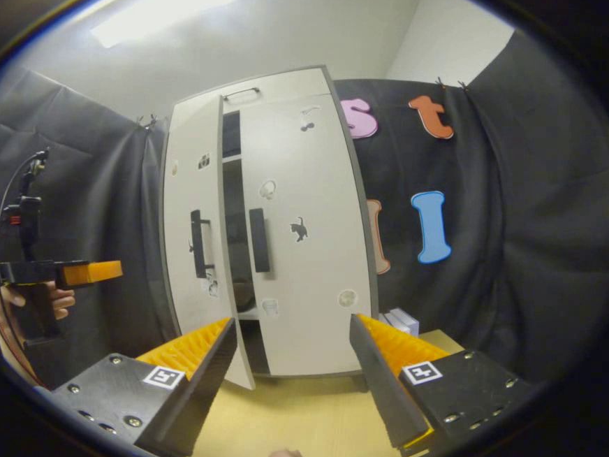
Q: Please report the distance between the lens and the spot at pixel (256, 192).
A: ~516 millimeters
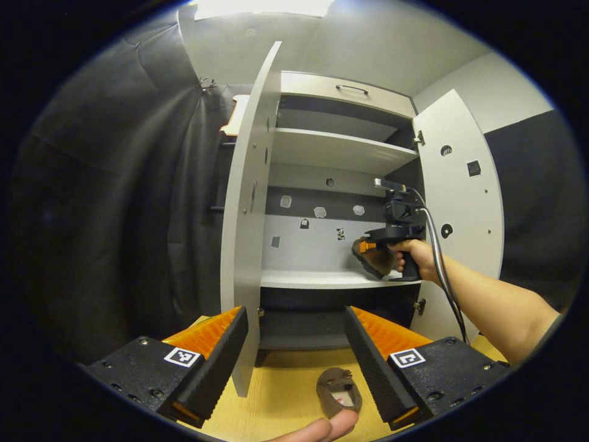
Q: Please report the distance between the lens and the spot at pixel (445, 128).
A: ~349 millimeters
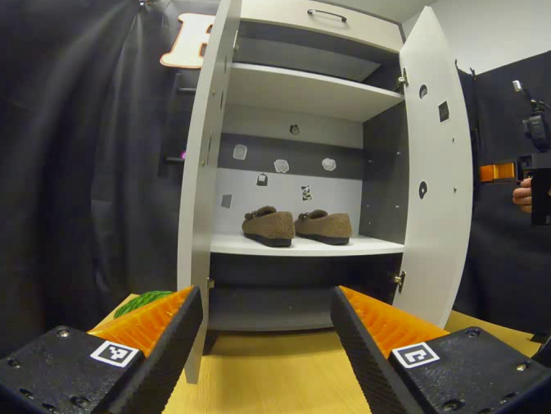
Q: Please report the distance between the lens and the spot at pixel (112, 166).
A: ~694 millimeters
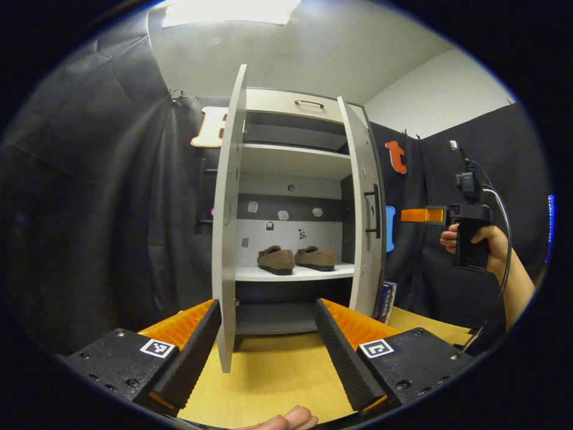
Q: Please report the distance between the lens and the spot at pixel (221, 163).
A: ~260 millimeters
